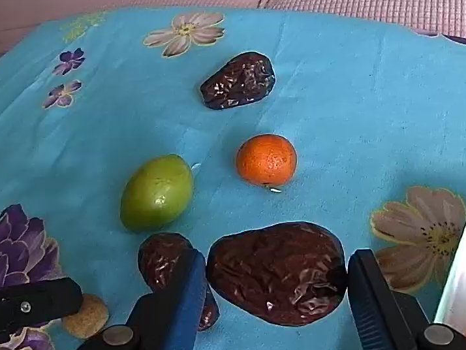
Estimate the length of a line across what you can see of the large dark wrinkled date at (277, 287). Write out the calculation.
True size ≈ 3.2 cm
Endpoints: (277, 224), (277, 324)
Apparent size = 324 − 224 = 100 px
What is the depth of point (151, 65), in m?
0.358
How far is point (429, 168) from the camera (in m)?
0.234
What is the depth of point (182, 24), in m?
0.399
